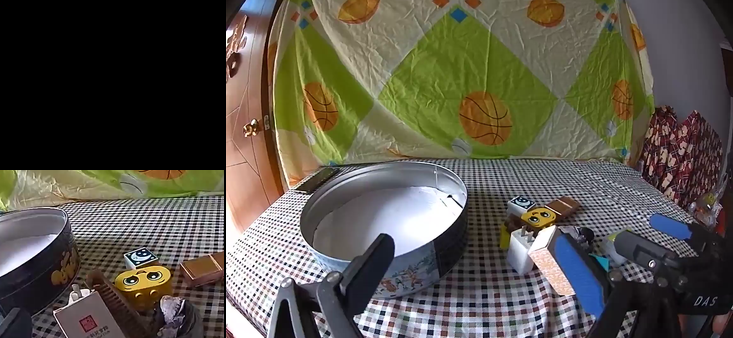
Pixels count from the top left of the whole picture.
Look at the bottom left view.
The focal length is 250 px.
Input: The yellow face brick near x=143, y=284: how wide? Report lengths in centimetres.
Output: 5.4cm.
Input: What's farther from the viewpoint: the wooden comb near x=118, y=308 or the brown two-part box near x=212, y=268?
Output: The brown two-part box.
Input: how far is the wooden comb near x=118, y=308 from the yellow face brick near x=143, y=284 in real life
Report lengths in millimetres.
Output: 39mm.
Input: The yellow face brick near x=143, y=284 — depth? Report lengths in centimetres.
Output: 26.4cm.
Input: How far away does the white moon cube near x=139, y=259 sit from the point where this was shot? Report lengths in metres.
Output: 0.312m.
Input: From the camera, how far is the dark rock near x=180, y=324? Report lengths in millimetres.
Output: 203mm.
